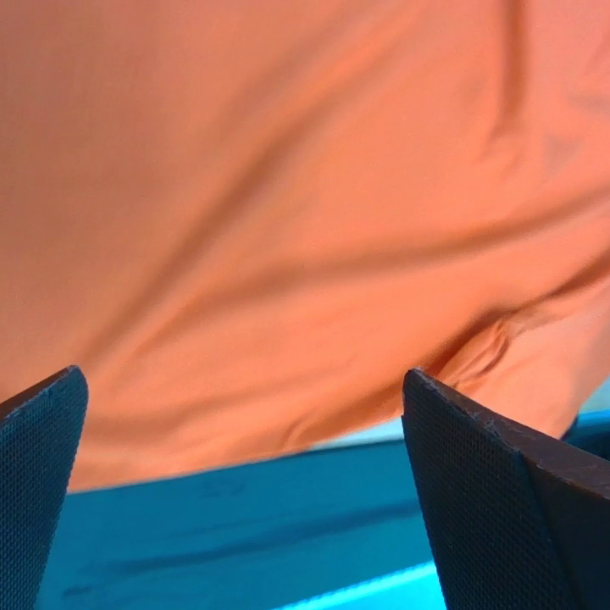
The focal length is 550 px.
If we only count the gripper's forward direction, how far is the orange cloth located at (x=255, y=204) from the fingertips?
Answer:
Approximately 4 in.
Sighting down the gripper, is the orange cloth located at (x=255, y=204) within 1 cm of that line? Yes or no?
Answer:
No.
